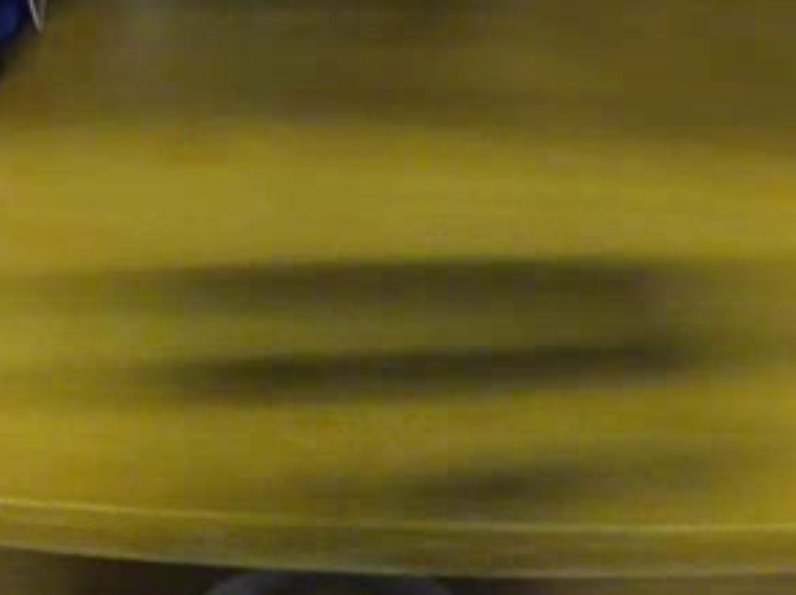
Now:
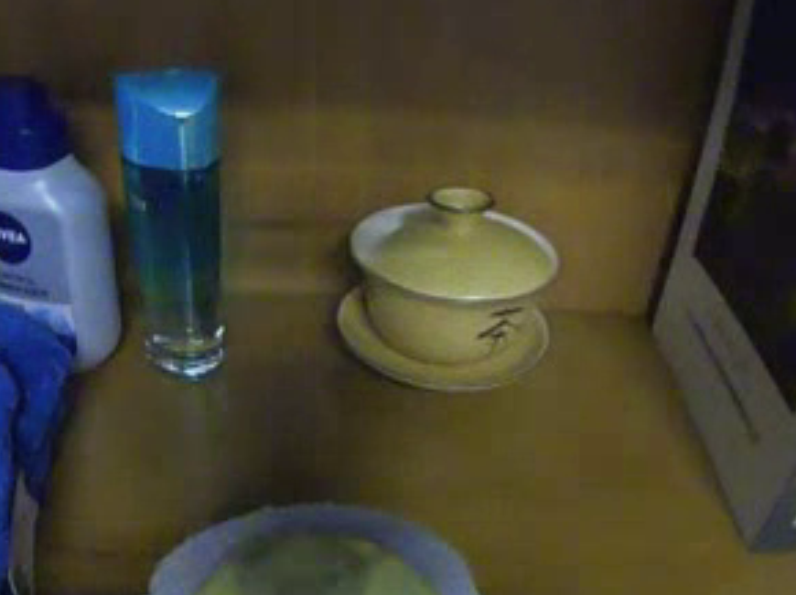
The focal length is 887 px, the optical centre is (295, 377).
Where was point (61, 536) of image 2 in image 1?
out of view
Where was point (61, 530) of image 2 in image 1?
out of view
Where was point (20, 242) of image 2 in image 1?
out of view
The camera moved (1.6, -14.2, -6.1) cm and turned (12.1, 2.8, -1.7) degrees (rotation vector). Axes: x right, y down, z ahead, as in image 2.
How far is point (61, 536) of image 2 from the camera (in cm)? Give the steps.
Same point in image 1: out of view, so can't triangulate
Estimated depth ≈ 29.8 cm
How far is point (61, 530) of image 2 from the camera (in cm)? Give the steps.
Same point in image 1: out of view, so can't triangulate
Estimated depth ≈ 30.0 cm
